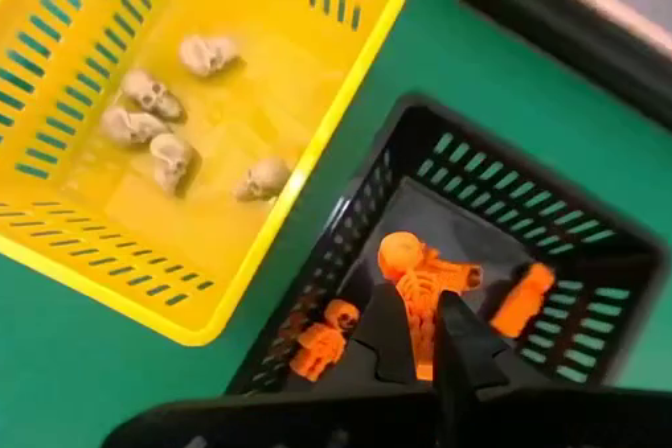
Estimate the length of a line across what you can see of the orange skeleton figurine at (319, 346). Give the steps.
Real size ≈ 3.6 cm
Edge pixels: (296, 372), (356, 308)
Size in the image = √((356 − 296)² + (372 − 308)²) = 88 px
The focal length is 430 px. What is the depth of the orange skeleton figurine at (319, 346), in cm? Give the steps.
Distance from the camera = focal length × real size ÷ size in the image = 430 × 3.6 ÷ 88 = 17.6 cm
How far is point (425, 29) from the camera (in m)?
0.207
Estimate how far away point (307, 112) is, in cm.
19.3
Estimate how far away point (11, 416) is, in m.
0.181
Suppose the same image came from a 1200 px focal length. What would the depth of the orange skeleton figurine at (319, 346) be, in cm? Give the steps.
Distance from the camera = focal length × real size ÷ size in the image = 1200 × 3.6 ÷ 88 = 49.1 cm
